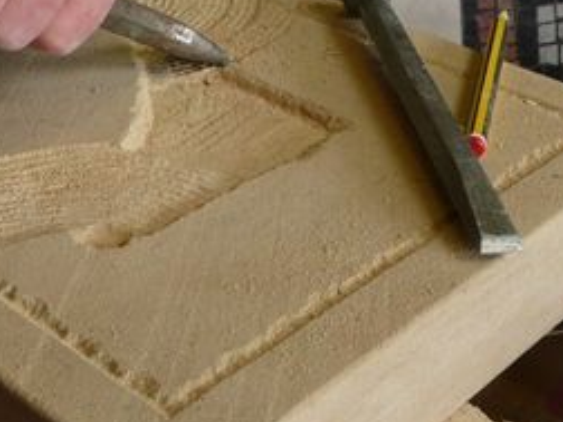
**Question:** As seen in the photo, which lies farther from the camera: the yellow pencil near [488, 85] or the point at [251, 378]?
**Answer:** yellow pencil near [488, 85]

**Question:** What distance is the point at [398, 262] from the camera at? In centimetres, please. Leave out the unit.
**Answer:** 62.9

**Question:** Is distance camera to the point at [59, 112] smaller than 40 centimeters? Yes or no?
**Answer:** no

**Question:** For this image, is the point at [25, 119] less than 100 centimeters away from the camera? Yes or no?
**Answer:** yes

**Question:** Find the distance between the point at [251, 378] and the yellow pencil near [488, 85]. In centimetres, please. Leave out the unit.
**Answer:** 19.1

